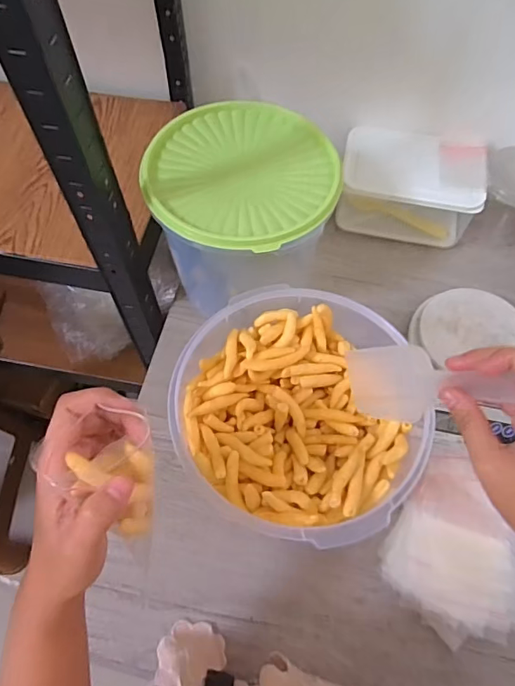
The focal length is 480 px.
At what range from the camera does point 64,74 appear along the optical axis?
14.15 inches

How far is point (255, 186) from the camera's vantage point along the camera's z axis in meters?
0.506

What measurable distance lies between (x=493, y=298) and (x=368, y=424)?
0.311 meters

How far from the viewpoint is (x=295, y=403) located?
42.4 centimetres

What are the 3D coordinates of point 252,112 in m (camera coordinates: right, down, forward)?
(-0.006, -0.269, 0.561)

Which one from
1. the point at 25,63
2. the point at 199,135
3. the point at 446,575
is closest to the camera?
the point at 25,63

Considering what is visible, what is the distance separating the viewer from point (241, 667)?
455 mm

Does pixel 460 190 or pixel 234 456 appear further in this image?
pixel 460 190

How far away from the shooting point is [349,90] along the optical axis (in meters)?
0.661

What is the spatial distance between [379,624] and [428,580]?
0.065 metres

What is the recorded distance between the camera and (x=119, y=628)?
0.467 metres

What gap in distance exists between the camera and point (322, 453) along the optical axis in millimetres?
411

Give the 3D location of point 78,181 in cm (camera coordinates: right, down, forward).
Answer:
(-16.4, -14.8, 44.1)

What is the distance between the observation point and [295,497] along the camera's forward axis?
1.219 feet

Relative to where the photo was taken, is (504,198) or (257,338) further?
(504,198)

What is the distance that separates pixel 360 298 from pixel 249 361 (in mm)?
283

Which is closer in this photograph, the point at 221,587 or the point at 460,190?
the point at 221,587

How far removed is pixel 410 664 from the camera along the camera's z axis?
0.459 meters

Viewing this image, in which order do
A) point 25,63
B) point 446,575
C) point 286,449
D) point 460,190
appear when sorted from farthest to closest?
1. point 460,190
2. point 446,575
3. point 286,449
4. point 25,63

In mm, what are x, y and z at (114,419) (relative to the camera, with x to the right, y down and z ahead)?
(-85, 46, 287)

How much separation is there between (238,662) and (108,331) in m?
0.605

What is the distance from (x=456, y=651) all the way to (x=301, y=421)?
0.275 meters

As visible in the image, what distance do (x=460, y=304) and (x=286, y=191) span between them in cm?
27.7
